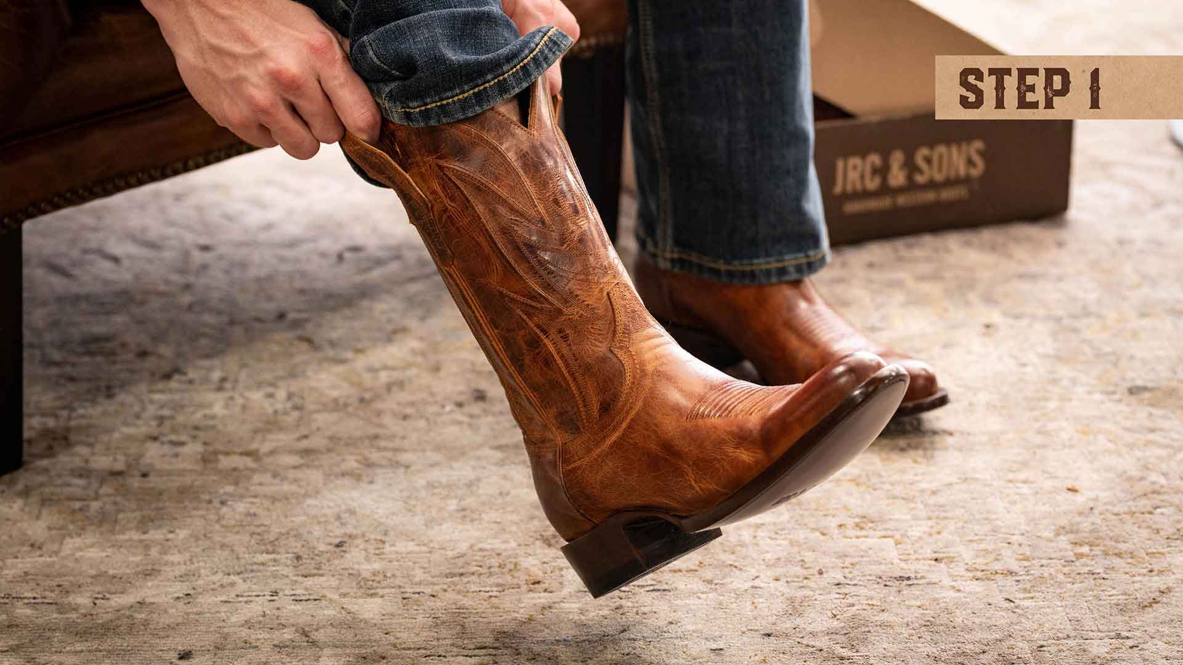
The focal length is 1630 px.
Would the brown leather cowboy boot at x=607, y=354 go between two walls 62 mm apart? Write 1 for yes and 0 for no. 0
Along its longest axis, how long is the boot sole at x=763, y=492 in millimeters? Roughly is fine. I'd guess 267 mm.
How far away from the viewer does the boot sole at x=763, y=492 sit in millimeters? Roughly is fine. Maybe 1142 mm.
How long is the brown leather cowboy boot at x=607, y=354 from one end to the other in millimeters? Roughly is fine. Looks like 396 mm.
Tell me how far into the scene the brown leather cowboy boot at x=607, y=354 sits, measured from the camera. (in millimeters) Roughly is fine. 1213 mm.
